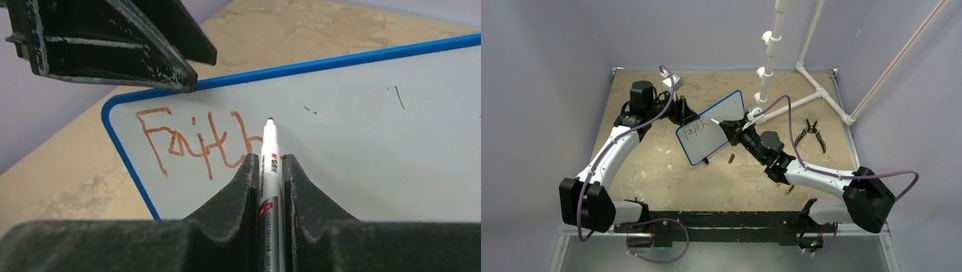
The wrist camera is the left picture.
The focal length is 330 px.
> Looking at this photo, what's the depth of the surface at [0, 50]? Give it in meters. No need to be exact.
0.56 m from the camera.
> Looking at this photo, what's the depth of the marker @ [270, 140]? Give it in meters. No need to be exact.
0.17 m from the camera.
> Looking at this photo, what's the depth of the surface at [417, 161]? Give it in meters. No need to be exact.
0.23 m from the camera.
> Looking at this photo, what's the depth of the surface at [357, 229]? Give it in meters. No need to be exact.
0.04 m from the camera.
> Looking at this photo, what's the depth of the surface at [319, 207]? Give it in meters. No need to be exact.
0.10 m from the camera.
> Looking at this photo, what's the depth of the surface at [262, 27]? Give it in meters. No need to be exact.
0.66 m from the camera.
